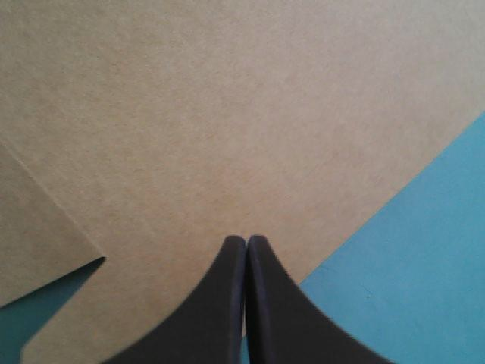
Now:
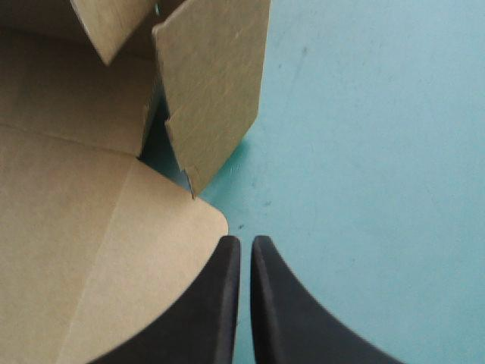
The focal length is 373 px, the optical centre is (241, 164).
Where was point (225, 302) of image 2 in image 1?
on the gripper
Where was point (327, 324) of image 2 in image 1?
on the gripper
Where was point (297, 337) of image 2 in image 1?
on the gripper
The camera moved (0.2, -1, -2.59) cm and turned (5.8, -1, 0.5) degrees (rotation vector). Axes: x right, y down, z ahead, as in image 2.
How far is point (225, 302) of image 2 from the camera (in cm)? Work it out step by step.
Same point in image 1: it moves with the camera, so can't triangulate
Depth ≈ 8.1 cm
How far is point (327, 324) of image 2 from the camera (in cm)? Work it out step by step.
Same point in image 1: it moves with the camera, so can't triangulate
Depth ≈ 7.3 cm
